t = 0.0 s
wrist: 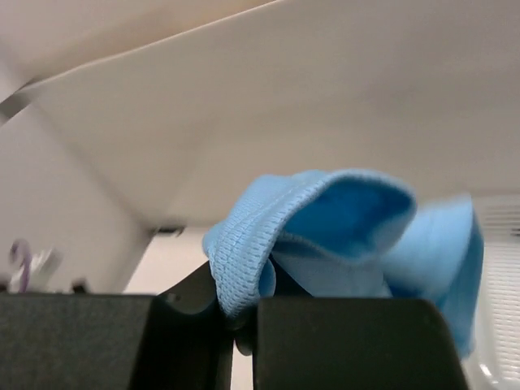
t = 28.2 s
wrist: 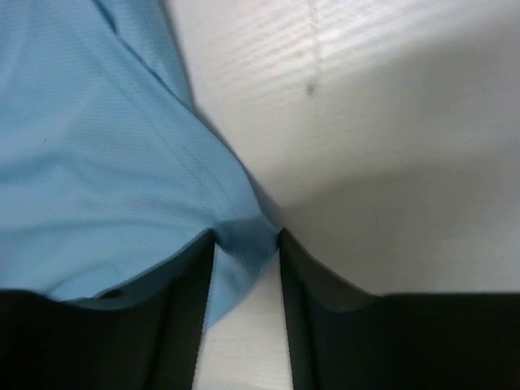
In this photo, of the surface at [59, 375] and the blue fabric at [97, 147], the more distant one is the blue fabric at [97, 147].
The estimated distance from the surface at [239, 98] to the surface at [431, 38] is 7.1 cm.
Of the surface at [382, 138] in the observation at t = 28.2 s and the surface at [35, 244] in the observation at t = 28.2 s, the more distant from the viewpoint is the surface at [35, 244] in the observation at t = 28.2 s.
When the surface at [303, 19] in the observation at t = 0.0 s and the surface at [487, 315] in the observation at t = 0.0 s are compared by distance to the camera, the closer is the surface at [303, 19] in the observation at t = 0.0 s.
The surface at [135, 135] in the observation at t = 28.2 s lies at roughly 14.5 cm from the camera.
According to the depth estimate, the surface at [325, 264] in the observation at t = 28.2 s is 14.7 cm from the camera.
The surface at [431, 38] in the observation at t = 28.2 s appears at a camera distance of 10.0 cm.
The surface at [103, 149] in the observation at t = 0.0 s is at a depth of 84.9 cm.
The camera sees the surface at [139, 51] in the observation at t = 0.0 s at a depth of 56.7 cm.
